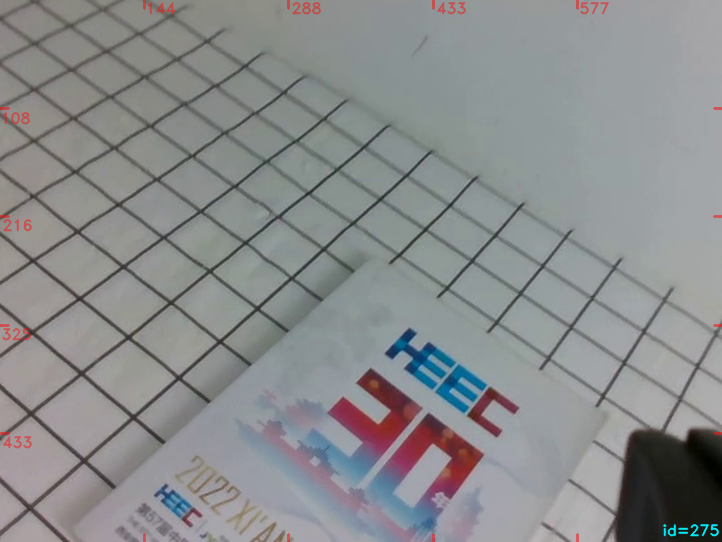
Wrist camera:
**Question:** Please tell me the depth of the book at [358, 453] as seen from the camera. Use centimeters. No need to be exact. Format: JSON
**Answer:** {"result_cm": 51}

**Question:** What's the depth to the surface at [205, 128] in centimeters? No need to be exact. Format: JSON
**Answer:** {"result_cm": 69}

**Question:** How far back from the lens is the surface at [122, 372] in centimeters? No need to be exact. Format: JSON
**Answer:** {"result_cm": 53}

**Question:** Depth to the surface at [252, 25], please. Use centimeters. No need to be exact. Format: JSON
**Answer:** {"result_cm": 75}

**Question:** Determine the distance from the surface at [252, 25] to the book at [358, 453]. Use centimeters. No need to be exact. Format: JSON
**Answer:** {"result_cm": 44}

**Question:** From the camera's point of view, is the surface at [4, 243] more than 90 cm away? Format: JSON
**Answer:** {"result": false}

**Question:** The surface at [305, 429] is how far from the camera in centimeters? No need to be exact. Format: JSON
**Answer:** {"result_cm": 51}

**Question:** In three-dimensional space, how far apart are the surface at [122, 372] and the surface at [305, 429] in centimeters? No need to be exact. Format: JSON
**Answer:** {"result_cm": 13}

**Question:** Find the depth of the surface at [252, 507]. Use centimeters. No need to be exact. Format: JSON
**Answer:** {"result_cm": 47}

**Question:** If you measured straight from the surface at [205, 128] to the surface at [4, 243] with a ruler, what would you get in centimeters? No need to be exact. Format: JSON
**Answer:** {"result_cm": 20}

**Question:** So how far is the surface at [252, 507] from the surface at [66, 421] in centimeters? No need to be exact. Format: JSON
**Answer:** {"result_cm": 13}

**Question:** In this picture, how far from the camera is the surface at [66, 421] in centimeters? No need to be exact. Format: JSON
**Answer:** {"result_cm": 50}

